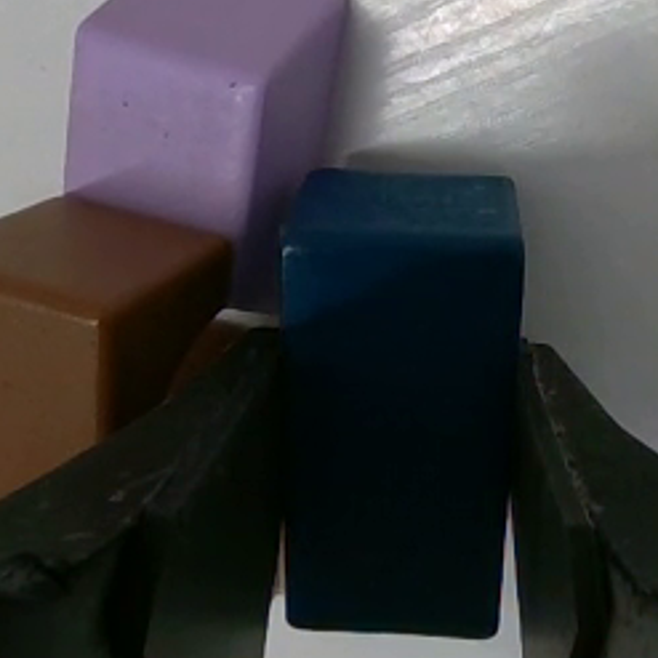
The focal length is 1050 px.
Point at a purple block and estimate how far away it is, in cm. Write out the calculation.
Location: (206, 67)
Opposite edges: (73, 92), (321, 155)
Size in the image = sqrt((321 - 73)**2 + (155 - 92)**2) = 256 px
True size ~ 3.6 cm
Distance = focal length * true size / size in the image = 1050 * 3.6 / 256 = 14.8 cm
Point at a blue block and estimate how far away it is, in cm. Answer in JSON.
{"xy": [400, 267], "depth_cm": 12.5}
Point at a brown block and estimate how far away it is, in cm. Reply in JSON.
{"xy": [57, 315], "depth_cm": 11.9}
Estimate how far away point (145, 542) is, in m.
0.08
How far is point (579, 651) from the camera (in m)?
0.08
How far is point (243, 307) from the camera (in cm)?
14.9
